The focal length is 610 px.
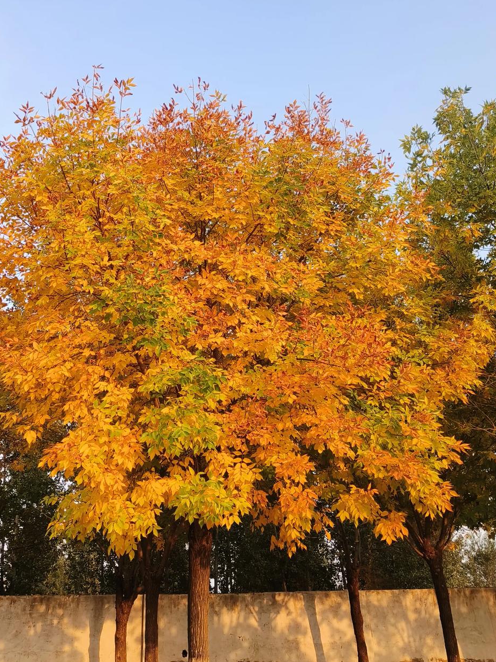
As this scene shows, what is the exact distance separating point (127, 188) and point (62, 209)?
1181mm

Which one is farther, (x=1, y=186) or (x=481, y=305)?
(x=481, y=305)

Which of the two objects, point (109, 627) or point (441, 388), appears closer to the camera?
point (441, 388)

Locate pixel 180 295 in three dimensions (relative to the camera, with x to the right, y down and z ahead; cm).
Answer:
(-104, -55, 940)

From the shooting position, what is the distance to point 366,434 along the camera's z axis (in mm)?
9960

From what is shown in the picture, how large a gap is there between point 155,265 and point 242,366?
2.18 meters

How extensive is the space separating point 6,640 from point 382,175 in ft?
54.1

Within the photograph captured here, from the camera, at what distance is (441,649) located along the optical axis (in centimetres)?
2234

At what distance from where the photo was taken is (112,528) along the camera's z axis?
8115mm

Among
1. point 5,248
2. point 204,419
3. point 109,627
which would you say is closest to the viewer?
point 204,419

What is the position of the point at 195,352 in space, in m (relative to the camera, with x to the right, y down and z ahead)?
(-0.92, 0.36, 10.62)

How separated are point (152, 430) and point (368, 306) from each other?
5026 millimetres

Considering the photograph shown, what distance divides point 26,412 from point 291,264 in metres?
4.99

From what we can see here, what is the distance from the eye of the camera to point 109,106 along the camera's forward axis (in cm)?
1061

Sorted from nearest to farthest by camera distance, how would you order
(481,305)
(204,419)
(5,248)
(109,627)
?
1. (204,419)
2. (5,248)
3. (481,305)
4. (109,627)

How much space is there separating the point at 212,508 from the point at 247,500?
0.97 metres

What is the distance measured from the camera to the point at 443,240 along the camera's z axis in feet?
45.7

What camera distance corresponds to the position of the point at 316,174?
11718 millimetres

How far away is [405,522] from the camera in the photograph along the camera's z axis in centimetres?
1653

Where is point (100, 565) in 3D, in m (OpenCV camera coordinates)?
(-6.16, 9.72, 26.13)

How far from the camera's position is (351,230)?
11896 millimetres

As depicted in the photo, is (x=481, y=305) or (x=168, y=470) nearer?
(x=168, y=470)

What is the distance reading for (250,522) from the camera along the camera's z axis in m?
24.2
